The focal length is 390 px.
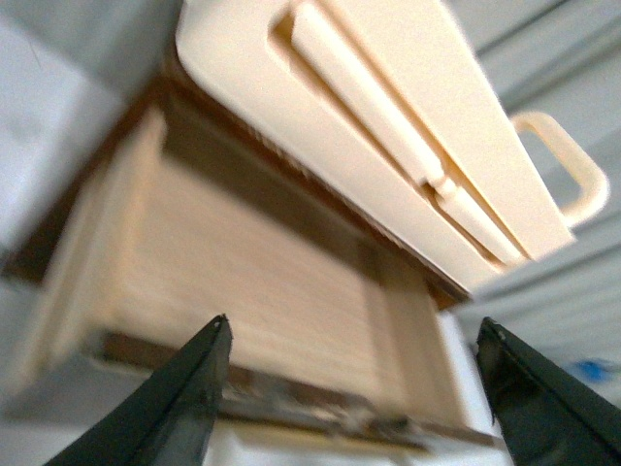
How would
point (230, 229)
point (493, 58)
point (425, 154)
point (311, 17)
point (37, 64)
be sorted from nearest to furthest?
point (311, 17) < point (425, 154) < point (230, 229) < point (37, 64) < point (493, 58)

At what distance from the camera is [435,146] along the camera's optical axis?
0.22 metres

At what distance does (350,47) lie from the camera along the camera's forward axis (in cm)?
16.9

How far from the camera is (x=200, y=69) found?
0.556ft

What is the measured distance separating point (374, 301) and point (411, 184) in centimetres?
17.5

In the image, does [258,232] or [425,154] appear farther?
[258,232]

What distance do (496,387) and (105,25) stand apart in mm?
477

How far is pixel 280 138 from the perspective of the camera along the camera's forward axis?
0.20 m

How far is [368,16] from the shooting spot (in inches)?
6.25

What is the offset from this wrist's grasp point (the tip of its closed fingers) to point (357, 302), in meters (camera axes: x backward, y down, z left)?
(-0.262, 0.038, -0.035)

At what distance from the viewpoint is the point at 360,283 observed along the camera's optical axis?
38.1 centimetres

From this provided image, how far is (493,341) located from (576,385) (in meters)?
0.02

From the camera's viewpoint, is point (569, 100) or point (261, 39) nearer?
point (261, 39)

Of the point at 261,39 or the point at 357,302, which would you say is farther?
the point at 357,302

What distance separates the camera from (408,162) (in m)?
0.22

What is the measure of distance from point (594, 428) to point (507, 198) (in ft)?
0.73

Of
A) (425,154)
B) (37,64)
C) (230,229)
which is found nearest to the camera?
(425,154)

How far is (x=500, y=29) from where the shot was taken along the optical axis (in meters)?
0.43

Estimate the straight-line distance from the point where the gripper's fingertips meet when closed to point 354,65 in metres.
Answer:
0.12

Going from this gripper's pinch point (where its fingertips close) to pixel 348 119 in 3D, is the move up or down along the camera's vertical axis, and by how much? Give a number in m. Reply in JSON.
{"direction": "up", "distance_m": 0.082}

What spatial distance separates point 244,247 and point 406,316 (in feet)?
0.62

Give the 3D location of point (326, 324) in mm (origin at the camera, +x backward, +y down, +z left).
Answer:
(-316, 70, -13)

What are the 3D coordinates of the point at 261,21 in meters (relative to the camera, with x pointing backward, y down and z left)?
(-0.155, -0.087, 0.020)

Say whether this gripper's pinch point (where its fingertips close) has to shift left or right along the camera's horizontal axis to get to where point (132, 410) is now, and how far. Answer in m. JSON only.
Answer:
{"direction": "left", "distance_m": 0.040}

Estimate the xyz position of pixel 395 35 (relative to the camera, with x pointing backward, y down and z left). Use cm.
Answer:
(-16.5, -8.7, -3.7)

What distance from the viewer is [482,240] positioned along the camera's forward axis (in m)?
0.30

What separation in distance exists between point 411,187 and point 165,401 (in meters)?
0.20
